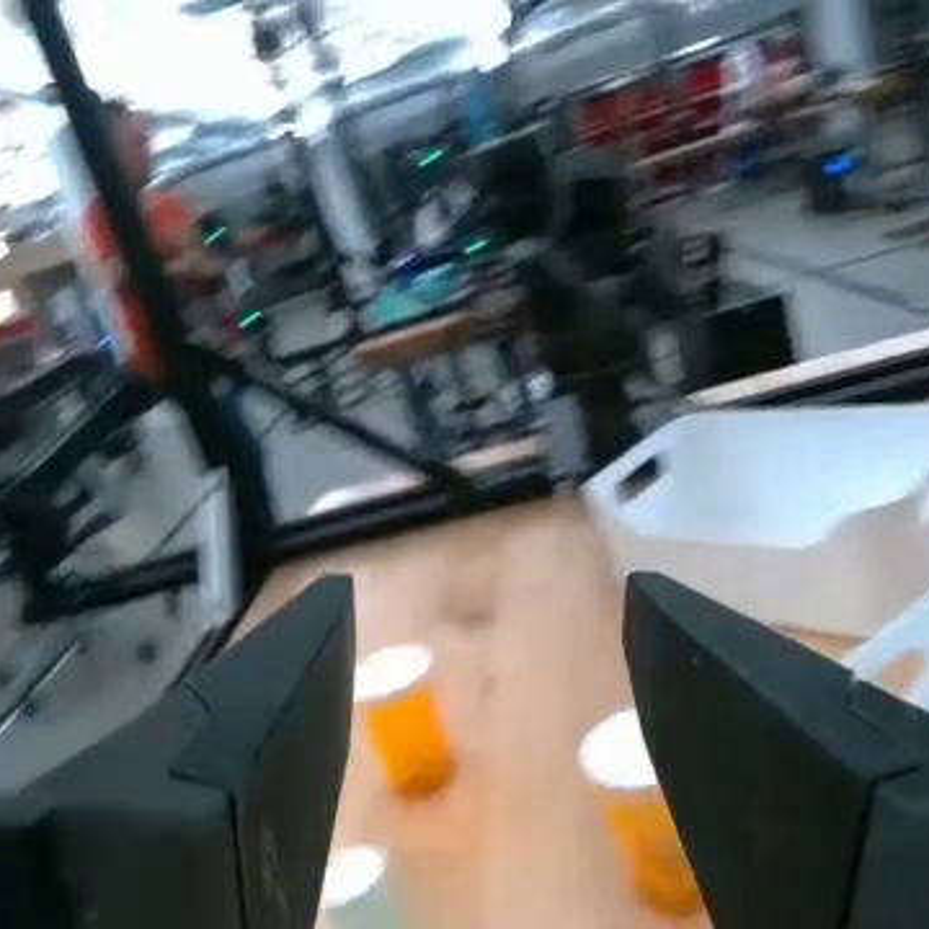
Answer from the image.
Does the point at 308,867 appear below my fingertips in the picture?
Yes.
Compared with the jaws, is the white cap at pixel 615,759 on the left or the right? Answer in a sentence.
The white cap at pixel 615,759 lies to the gripper's right.
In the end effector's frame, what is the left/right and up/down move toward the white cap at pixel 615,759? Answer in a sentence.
To line the gripper up with the white cap at pixel 615,759 in its own frame, it should move 6.2 cm right and 16.1 cm down.
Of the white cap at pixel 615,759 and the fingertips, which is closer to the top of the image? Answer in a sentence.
The fingertips are nearer the top of the image than the white cap at pixel 615,759.
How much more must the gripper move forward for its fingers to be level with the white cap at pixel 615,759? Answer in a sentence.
Projected onto the approach axis, the distance from the fingertips to the white cap at pixel 615,759 comes to 16.3 cm.
